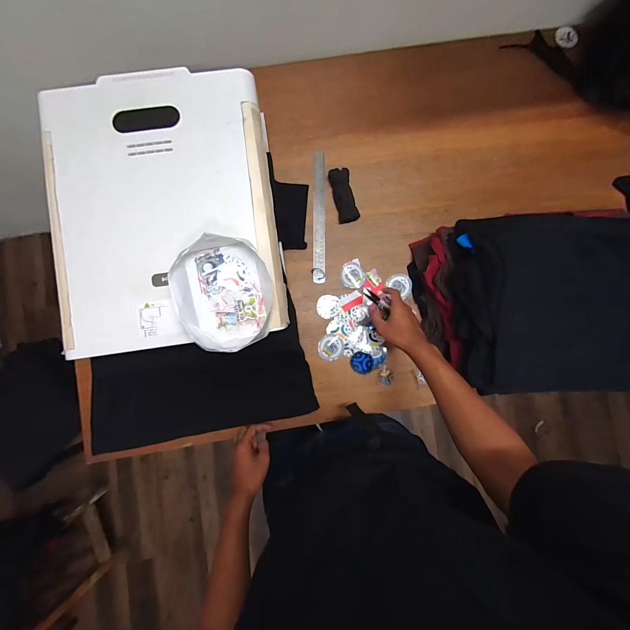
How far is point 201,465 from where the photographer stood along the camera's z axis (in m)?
1.42

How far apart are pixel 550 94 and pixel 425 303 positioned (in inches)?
24.75

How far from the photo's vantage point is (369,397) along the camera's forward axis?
69.9 centimetres

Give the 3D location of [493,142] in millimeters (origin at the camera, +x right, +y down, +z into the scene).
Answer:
(443, -426, 729)

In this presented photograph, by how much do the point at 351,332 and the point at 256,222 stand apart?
1.091 feet

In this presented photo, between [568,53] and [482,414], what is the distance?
0.99 metres

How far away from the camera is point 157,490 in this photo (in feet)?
4.66

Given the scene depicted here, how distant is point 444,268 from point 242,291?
1.369ft

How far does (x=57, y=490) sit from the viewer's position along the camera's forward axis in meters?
1.31

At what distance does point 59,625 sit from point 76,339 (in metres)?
1.73

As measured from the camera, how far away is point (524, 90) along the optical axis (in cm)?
74.9

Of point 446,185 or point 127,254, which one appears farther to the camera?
point 446,185

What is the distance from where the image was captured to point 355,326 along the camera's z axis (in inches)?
27.97

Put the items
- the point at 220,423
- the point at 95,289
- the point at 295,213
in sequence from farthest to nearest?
the point at 295,213
the point at 220,423
the point at 95,289

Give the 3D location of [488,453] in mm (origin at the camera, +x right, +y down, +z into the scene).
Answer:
(237, 190, 403)

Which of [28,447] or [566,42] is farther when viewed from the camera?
[28,447]

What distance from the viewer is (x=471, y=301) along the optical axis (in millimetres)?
570

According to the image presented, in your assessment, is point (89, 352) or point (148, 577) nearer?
point (89, 352)

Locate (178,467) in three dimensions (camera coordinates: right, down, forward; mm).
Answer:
(-655, 733, 1416)

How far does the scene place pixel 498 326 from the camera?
533 millimetres

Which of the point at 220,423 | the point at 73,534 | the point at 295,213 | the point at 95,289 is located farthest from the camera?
the point at 73,534

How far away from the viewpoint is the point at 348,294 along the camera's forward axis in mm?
713

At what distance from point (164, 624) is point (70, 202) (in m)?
1.89
